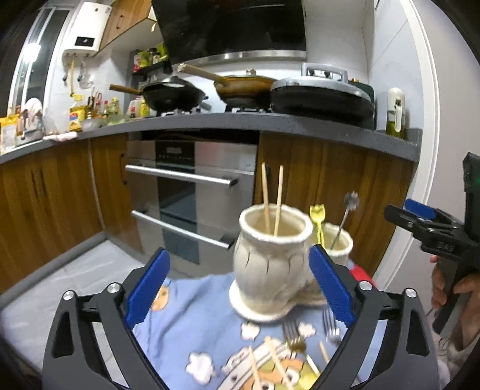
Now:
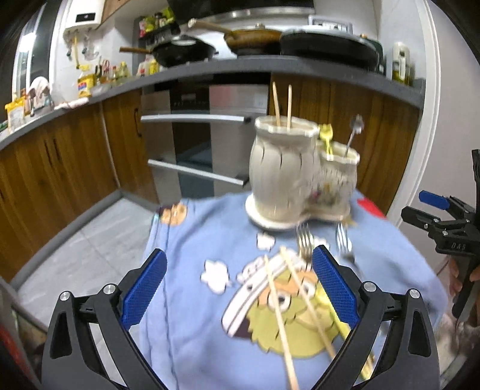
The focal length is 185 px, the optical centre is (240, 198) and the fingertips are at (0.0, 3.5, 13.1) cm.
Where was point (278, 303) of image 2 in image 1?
out of view
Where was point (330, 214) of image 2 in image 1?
[318, 299]
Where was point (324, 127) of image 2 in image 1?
[316, 208]
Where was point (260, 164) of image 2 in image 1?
[245, 268]
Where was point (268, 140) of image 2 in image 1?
[254, 246]
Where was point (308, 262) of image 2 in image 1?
[293, 351]
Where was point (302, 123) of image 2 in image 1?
[292, 210]
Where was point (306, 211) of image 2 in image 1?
[292, 299]
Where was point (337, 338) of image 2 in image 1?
out of view
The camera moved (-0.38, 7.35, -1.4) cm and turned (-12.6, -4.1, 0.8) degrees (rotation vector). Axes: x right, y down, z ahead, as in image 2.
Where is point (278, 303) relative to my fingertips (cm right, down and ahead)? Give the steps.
In image 1: out of view, so can't triangulate
Estimated depth ≈ 17.6 cm
Right of the camera ≈ 4.1 cm
Down from the camera ≈ 11.6 cm
From the fingertips = (right, down, depth) - fingertips = (4.1, 11.6, 17.6) - (0.0, 3.5, 13.1) = (4.1, 8.1, 4.5) cm
Between the fingers? no
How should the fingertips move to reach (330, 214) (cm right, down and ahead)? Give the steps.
In image 1: (318, 299)
Lens distortion: too large to triangulate
Estimated depth ≈ 26.6 cm
Right of the camera ≈ 14.1 cm
Down from the camera ≈ 2.5 cm
From the fingertips = (right, down, depth) - fingertips = (14.1, 2.5, 26.6) - (0.0, 3.5, 13.1) = (14.1, -1.0, 13.5) cm
Between the fingers? no
